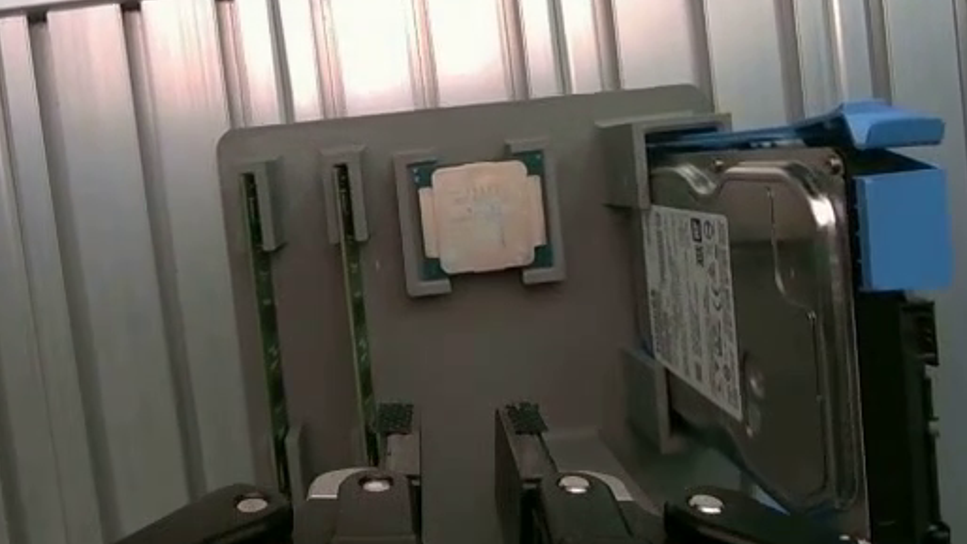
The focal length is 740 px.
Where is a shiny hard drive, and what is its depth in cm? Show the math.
Position in the image: (745, 226)
Opposite edges: (741, 151), (762, 487)
Size in the image = √((762 − 741)² + (487 − 151)²) = 337 px
Physical size ≈ 9.6 cm
Distance from the camera = focal length × physical size ÷ size in the image = 740 × 9.6 ÷ 337 = 21.1 cm
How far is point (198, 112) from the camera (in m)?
0.314
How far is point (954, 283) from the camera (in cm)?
32.6
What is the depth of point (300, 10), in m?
0.315
